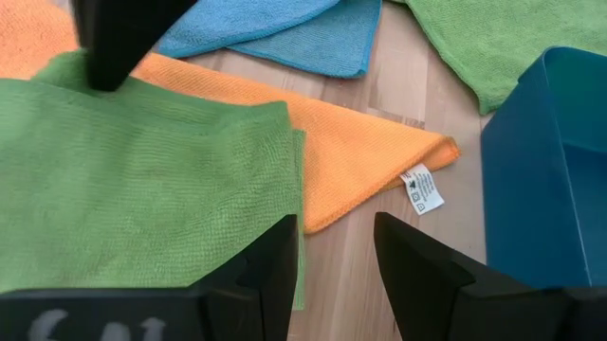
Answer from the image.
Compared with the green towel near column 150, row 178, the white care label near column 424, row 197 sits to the right in the photo.
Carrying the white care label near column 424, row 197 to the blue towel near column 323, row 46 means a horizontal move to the left in the frame.
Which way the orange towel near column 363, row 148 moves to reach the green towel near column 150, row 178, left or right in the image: left.
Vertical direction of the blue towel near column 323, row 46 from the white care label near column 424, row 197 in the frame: up
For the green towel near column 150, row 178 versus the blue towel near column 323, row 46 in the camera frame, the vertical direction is down.
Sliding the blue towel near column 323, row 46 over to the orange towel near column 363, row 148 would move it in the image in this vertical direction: down.
